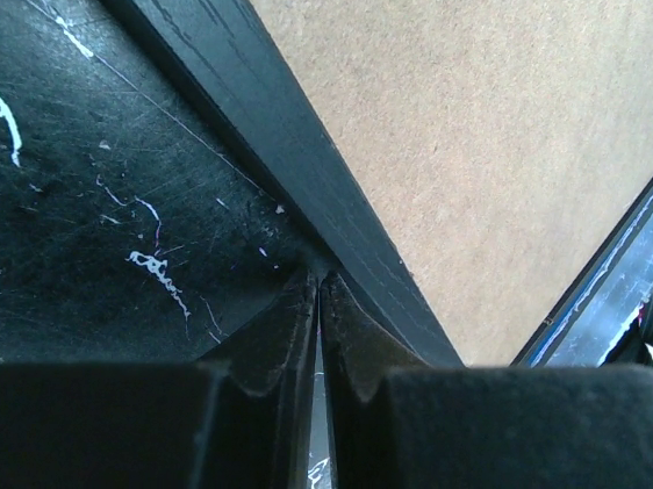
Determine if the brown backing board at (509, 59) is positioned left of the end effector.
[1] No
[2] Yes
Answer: 1
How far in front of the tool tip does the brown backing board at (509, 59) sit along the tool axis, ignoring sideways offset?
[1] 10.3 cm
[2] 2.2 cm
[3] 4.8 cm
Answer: 3
